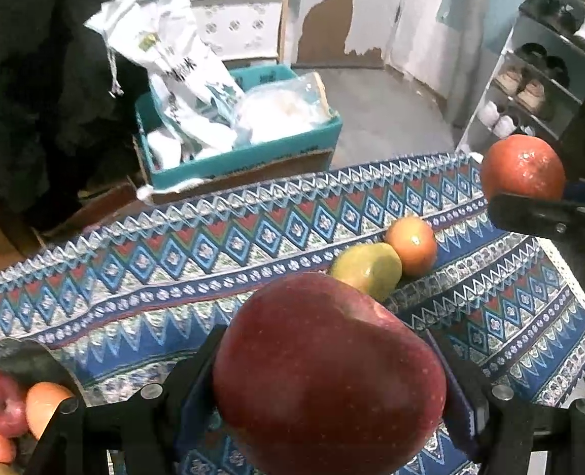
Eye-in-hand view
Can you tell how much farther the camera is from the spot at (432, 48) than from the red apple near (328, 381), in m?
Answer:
1.298
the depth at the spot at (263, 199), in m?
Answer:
0.361
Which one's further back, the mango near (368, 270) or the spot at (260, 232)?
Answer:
spot at (260, 232)
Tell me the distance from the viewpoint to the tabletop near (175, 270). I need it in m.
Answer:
0.306
